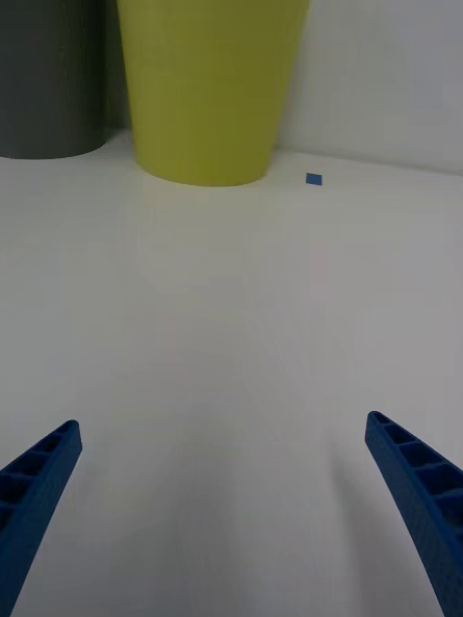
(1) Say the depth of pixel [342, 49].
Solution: Approx. 49.0 centimetres.
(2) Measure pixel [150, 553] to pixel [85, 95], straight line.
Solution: Approx. 45.7 centimetres.
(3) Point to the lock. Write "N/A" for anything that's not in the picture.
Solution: N/A
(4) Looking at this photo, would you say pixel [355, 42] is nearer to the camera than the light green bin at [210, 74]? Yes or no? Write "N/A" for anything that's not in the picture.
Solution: No.
